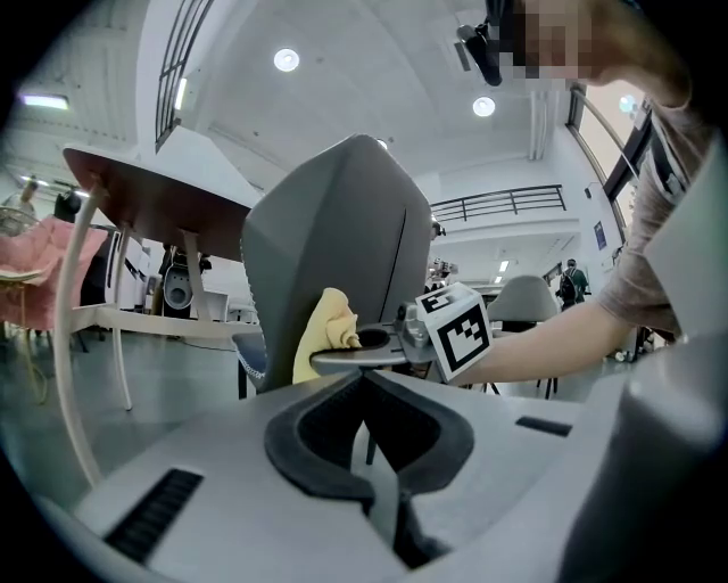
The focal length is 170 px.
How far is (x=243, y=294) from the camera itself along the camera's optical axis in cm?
289.1

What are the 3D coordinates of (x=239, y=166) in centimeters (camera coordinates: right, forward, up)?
(-498.4, 514.8, 495.8)

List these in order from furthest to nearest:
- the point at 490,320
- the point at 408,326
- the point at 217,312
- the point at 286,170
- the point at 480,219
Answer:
the point at 286,170 → the point at 480,219 → the point at 217,312 → the point at 490,320 → the point at 408,326

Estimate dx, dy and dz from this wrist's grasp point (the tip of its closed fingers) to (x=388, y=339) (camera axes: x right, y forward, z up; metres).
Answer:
(0.022, 0.088, -0.007)

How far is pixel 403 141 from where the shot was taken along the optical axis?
14.512 ft

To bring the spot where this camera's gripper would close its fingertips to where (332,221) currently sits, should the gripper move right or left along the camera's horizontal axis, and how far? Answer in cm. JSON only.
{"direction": "left", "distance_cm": 4.7}

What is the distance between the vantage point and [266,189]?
6.743m

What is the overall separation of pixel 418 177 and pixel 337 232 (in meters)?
6.267

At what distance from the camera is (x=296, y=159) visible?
5444mm

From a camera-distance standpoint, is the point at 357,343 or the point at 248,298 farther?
the point at 248,298

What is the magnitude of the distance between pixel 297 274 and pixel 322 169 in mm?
147

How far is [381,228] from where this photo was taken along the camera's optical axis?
0.272 m

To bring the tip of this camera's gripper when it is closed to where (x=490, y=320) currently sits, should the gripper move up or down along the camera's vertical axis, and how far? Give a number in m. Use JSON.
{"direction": "down", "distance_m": 0.170}

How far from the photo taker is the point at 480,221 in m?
3.516

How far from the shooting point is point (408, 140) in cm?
436.1

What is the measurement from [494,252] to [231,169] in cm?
686.3

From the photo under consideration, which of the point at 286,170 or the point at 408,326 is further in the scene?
the point at 286,170

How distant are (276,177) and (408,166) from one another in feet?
17.534

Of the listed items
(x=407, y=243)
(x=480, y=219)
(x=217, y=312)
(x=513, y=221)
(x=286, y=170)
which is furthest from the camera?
(x=286, y=170)

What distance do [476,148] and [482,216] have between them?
229.7 centimetres

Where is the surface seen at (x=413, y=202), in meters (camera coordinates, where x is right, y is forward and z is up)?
(0.106, 0.332, 0.184)

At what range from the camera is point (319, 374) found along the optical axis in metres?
0.176

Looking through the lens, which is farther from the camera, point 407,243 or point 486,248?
point 486,248

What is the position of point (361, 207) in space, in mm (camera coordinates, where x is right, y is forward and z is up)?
(-3, 236, 119)

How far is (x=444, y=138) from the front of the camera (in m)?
3.985

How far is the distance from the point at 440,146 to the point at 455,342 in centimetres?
648.2

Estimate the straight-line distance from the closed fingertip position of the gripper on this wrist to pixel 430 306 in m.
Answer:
0.102
